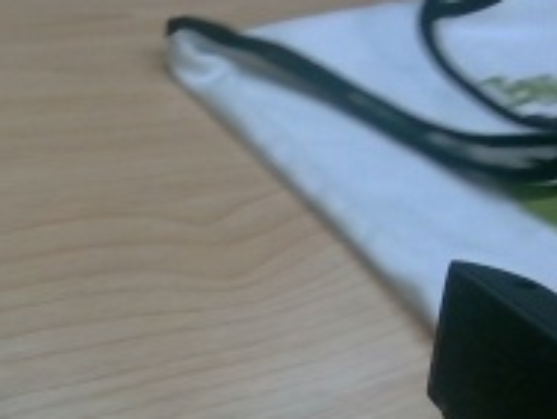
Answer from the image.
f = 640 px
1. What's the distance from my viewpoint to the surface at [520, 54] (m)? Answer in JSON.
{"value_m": 0.394}
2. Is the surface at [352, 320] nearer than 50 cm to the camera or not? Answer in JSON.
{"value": true}
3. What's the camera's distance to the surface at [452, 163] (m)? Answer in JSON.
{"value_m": 0.278}
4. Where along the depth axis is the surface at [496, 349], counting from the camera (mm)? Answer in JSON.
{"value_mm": 92}
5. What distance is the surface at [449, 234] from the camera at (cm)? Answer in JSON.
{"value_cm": 23.9}
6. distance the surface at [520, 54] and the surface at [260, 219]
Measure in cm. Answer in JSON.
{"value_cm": 23.7}
